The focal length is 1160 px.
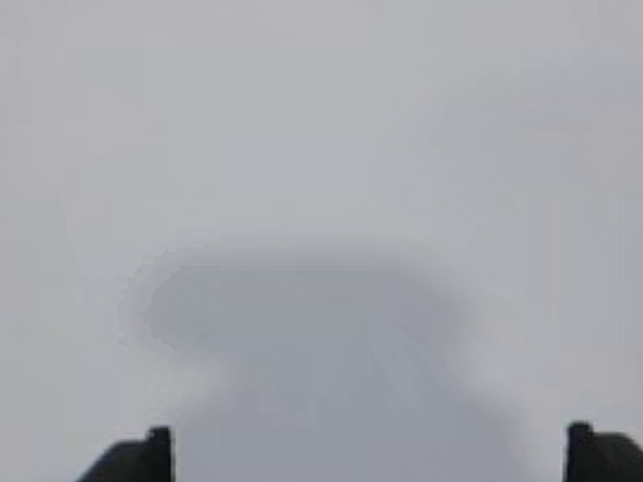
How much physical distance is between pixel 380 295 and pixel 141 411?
0.278 ft

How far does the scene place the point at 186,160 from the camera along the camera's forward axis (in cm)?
41.7

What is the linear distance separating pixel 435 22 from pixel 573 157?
0.083 m

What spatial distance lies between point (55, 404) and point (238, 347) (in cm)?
5.8

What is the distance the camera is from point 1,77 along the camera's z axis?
44.3cm

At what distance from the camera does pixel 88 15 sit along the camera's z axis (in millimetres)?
462

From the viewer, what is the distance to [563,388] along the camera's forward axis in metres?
0.356

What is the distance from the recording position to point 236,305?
37.9 cm

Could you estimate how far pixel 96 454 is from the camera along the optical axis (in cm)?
34.9

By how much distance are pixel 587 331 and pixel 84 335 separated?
0.527 feet

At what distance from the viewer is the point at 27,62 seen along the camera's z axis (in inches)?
17.64

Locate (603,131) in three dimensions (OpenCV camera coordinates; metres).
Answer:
(0.102, -0.040, 0.418)

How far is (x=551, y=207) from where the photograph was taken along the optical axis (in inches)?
15.66

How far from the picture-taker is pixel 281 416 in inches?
13.95

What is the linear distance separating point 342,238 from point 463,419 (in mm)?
78

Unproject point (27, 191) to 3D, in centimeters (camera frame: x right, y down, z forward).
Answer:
(-10.2, -1.7, 41.1)

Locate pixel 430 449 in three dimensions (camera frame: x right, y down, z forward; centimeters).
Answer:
(3.3, 6.3, 34.6)

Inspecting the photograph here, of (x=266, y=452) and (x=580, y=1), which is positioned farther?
(x=580, y=1)

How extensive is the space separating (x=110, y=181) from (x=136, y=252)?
0.033 m
